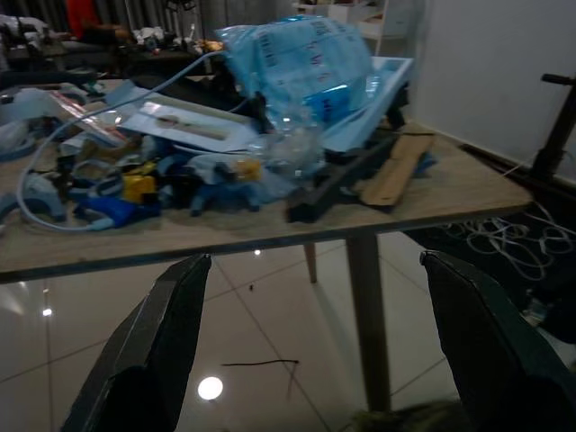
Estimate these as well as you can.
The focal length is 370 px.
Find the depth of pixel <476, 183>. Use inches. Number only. 16.6
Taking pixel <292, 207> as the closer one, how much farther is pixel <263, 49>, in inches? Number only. 4.0
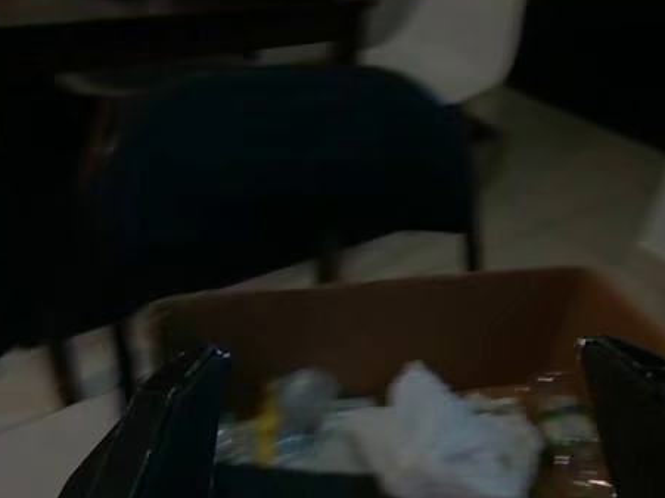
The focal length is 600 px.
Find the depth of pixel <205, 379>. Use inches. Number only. 3.8
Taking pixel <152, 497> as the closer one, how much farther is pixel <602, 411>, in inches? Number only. 1.0
